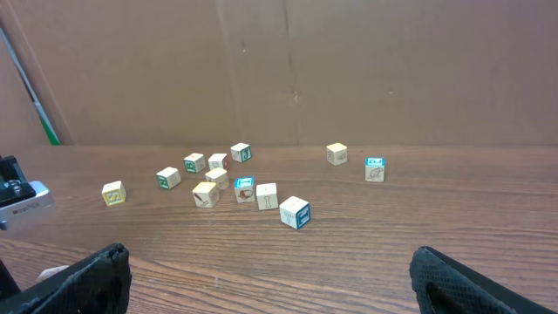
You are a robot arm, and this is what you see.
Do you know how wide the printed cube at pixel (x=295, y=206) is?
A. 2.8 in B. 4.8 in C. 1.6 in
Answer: C
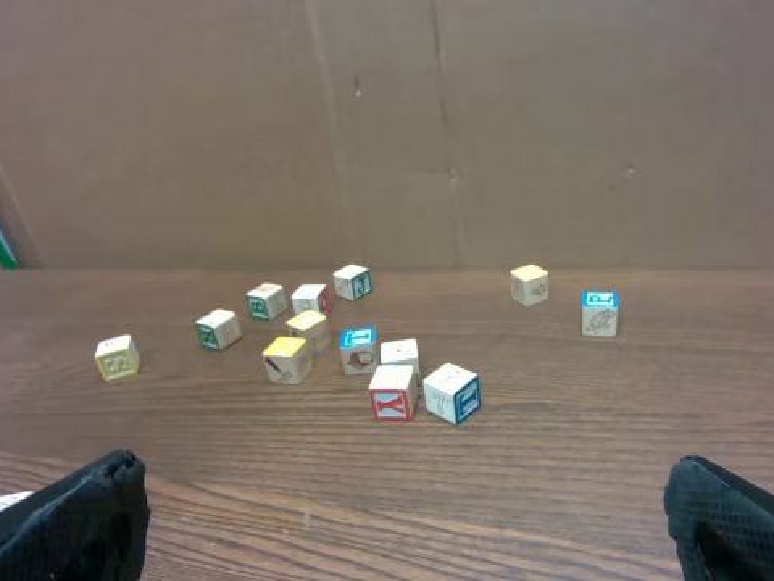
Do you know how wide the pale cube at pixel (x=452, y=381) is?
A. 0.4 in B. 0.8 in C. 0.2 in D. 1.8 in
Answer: D
